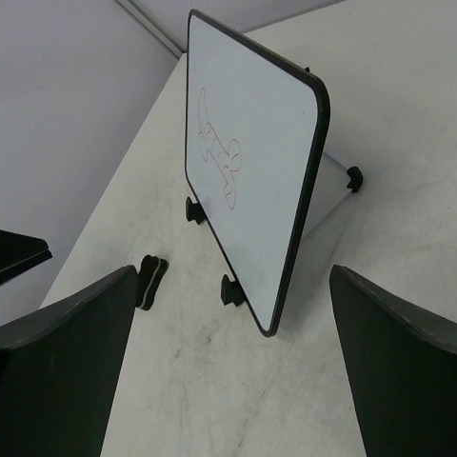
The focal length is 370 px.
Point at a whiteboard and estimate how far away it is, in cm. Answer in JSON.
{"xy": [258, 111], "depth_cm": 26.3}
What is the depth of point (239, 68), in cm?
28.8
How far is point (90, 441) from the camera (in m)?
0.103
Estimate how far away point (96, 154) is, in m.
0.812
